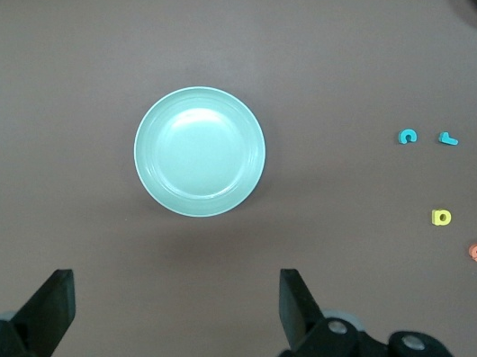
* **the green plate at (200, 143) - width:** 19.8 cm
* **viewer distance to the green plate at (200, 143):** 54.2 cm
